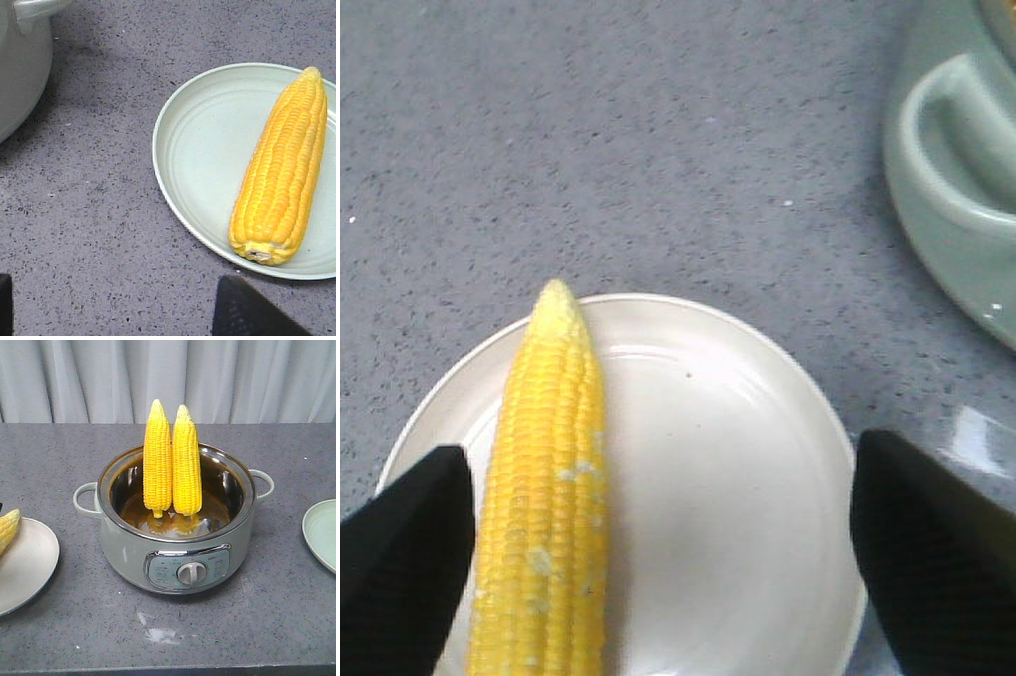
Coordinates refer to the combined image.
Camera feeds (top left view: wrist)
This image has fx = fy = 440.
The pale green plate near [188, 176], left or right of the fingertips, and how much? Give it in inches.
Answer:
I'd say 2.3 in right.
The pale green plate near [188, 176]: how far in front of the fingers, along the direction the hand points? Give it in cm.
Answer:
About 23.0 cm along the axis.
